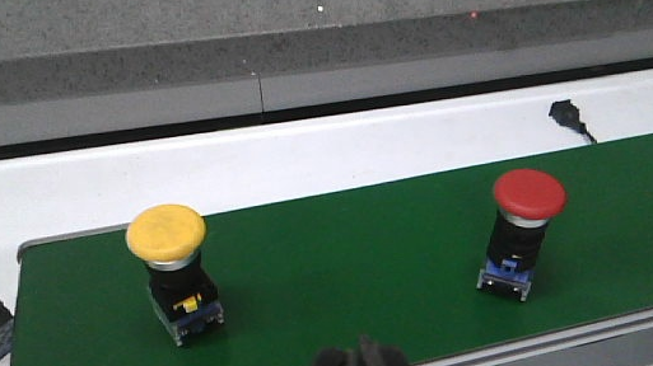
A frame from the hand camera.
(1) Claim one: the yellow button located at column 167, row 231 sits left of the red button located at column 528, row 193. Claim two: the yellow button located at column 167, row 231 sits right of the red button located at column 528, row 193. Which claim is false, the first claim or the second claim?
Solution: The second claim
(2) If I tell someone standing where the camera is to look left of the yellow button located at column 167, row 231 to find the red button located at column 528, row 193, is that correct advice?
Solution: No
